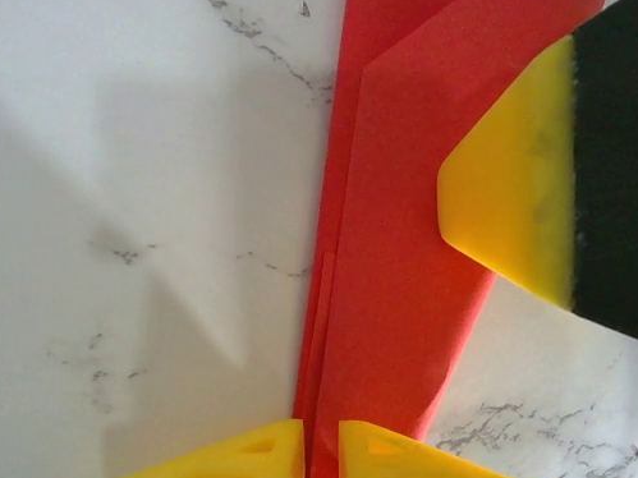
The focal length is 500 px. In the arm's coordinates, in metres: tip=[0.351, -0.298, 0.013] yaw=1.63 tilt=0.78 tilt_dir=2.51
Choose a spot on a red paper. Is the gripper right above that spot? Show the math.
Red paper: at (430, 59)
Spot straight below the gripper: (314, 443)
Gap right in the picture: about 0.027 m
Gap up in the picture: about 0.083 m
Picture right, in the arm's axes = (cos(yaw), sin(yaw)) = (cos(1.63), sin(1.63)) = (-0.059, 0.998)
Picture up, in the arm's axes = (-sin(yaw), cos(yaw)) = (-0.998, -0.059)
Move = gap right * picture right + gap up * picture up = 0.027 * (-0.059, 0.998) + 0.083 * (-0.998, -0.059) = (-0.084, 0.022) m
Target = tip + move = (0.351, -0.298) + (-0.084, 0.022) = (0.267, -0.276) m
Length of the move = sqrt((-0.084)^2 + 0.022^2) = 0.087 m
Lined up (within 0.02 m)? 0.087 >= 0.02, so no
